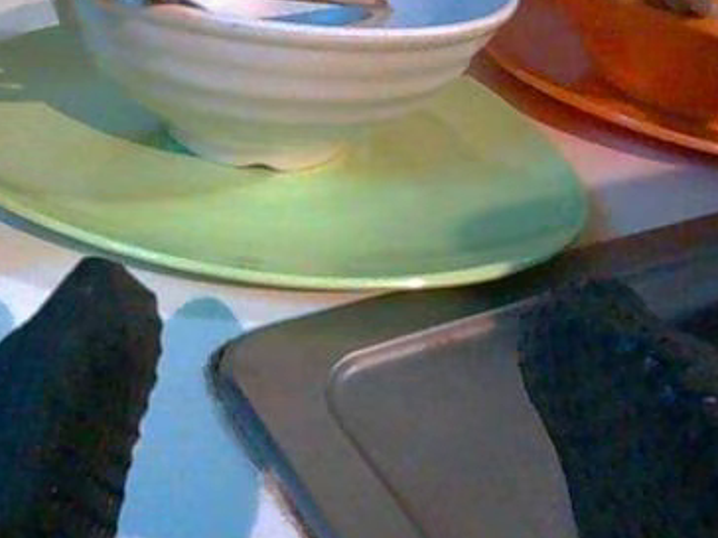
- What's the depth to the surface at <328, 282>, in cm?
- 20.7cm
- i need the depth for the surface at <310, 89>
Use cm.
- 21.4cm
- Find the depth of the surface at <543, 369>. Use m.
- 0.100m
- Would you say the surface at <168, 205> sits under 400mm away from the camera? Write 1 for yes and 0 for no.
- 1
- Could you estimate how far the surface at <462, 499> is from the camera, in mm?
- 173mm
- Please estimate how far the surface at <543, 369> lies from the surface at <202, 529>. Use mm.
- 94mm
